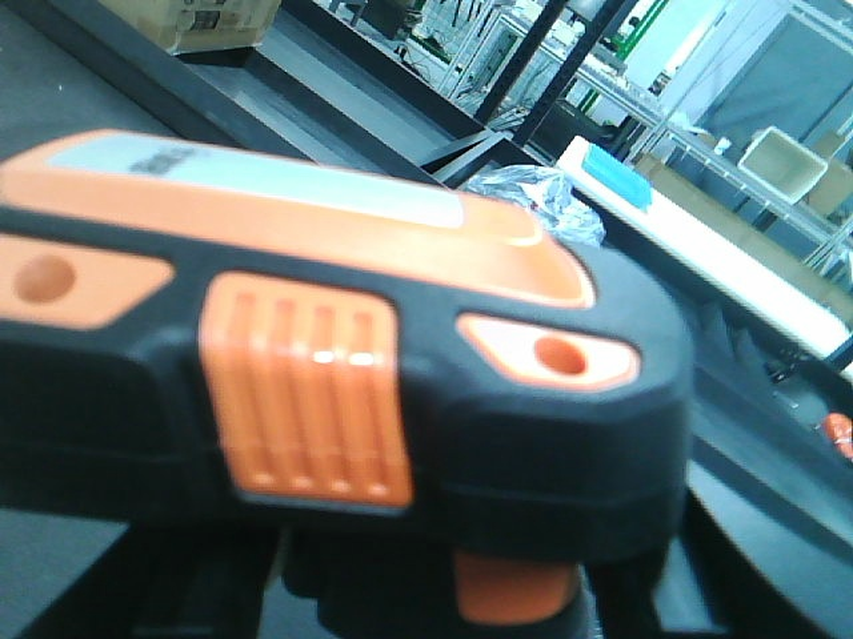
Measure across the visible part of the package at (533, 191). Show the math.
True size ≈ 28.9 cm
Endpoints: (494, 170), (604, 230)
Apparent size = √((604 − 494)² + (230 − 170)²) = 125 px
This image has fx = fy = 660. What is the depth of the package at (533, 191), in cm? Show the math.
Distance from the camera = focal length × true size ÷ apparent size = 660 × 28.9 ÷ 125 = 152.6 cm
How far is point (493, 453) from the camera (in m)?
0.063
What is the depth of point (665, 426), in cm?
6.5
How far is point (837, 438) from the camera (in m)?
1.526
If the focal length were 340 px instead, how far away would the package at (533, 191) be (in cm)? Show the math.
Distance from the camera = focal length × true size ÷ apparent size = 340 × 28.9 ÷ 125 = 78.6 cm
